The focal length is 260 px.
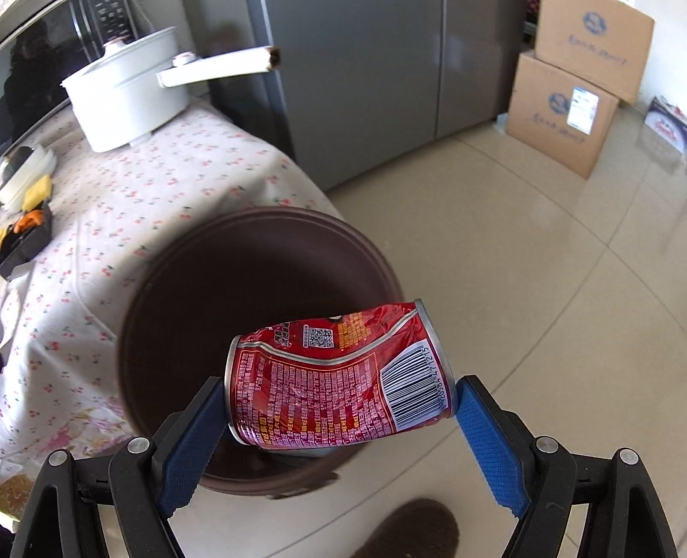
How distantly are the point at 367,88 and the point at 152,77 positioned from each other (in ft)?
1.390

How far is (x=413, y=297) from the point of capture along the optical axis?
51.4 cm

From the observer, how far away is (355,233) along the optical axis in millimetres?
264

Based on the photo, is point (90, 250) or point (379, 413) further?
point (90, 250)

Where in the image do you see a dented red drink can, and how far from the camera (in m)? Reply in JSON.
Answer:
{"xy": [339, 378], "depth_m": 0.108}

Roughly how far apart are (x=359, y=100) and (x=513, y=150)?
557 millimetres

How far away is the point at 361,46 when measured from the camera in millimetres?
445

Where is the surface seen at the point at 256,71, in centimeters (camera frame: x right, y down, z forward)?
(-12.8, -32.3, 34.3)

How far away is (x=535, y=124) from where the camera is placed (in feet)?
2.460

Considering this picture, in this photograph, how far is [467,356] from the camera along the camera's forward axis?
0.448 meters

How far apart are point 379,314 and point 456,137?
0.877 metres

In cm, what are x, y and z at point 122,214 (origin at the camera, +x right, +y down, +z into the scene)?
(-27.6, -9.2, 29.0)

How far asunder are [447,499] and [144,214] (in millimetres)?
560

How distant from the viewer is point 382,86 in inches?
20.80

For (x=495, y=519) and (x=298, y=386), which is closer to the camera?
(x=298, y=386)

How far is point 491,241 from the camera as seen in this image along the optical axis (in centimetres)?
56.5

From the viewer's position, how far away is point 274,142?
0.564 m

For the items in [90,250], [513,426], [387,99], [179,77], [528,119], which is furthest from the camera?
[528,119]

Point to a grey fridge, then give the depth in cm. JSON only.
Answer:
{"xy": [365, 77], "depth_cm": 49.7}
